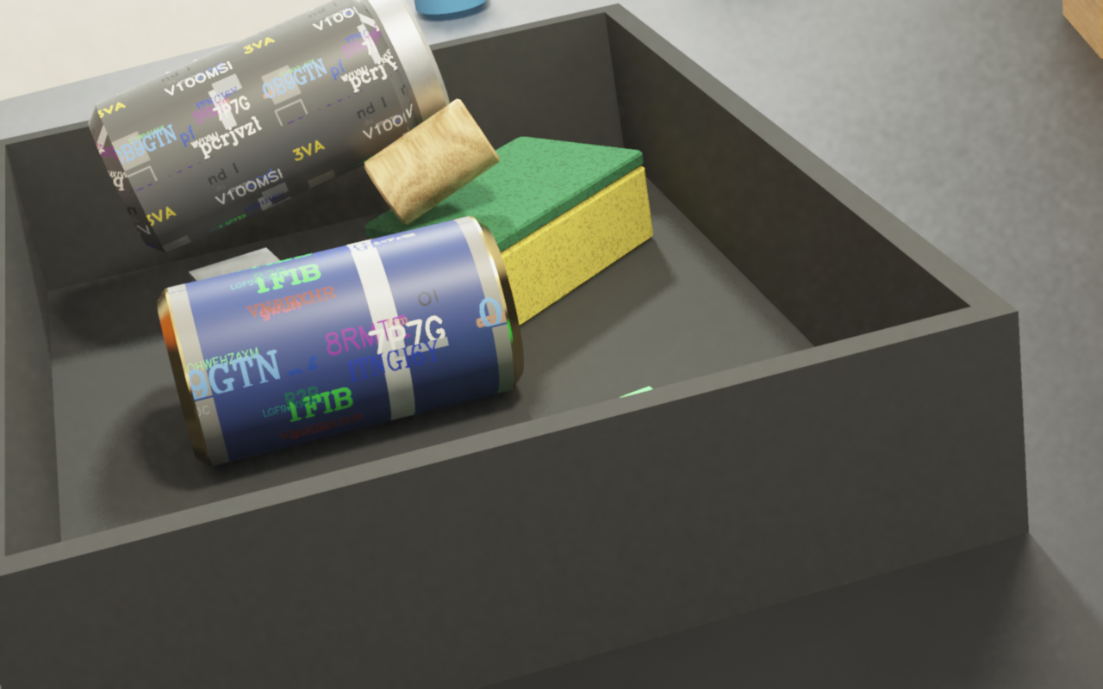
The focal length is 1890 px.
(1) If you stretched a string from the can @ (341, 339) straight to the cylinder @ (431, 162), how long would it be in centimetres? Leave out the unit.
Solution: 11.5
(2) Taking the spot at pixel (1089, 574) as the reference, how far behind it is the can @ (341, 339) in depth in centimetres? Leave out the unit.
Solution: 10.8
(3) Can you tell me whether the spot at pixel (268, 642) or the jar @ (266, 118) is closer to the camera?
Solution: spot at pixel (268, 642)
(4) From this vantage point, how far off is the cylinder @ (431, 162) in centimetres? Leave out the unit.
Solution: 74.7
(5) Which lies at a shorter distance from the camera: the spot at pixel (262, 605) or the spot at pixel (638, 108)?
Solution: spot at pixel (262, 605)
